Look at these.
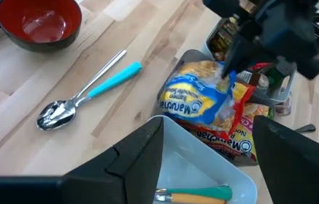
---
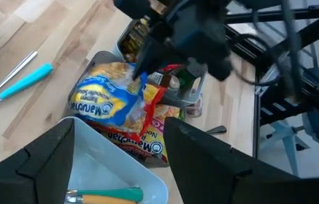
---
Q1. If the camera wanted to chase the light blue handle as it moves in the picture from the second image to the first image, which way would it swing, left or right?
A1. Right

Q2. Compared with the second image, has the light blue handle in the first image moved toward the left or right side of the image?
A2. Right

